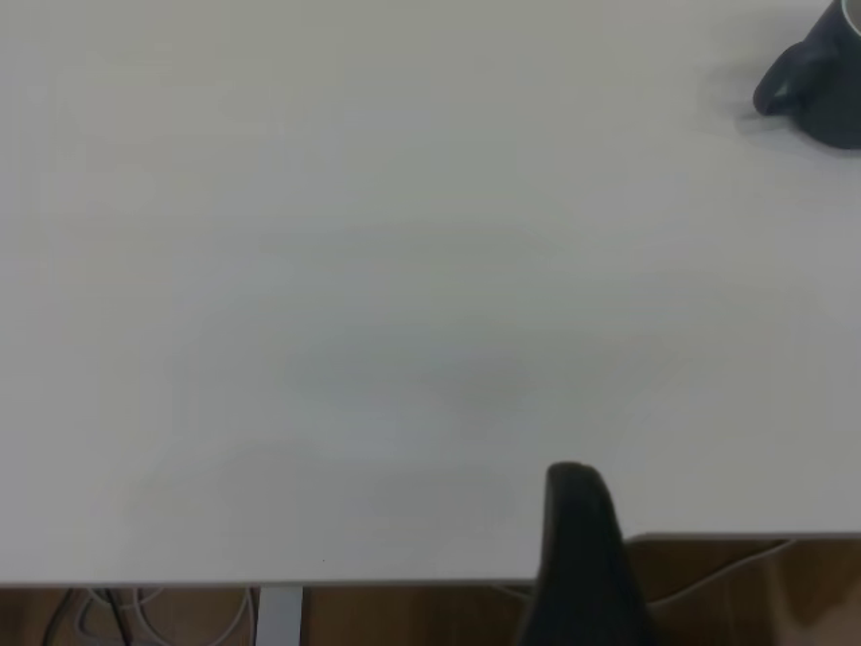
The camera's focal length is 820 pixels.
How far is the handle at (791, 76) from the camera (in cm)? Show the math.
Actual size: about 5.8 cm
Opposite edges: (764, 114), (817, 42)
Apparent size = sqrt((817 - 764)^2 + (114 - 42)^2) = 89 px
Depth = focal length * actual size / apparent size = 820 * 5.8 / 89 = 53.4 cm
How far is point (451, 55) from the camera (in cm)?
62.0
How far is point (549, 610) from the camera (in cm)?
8.9
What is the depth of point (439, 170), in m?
0.575
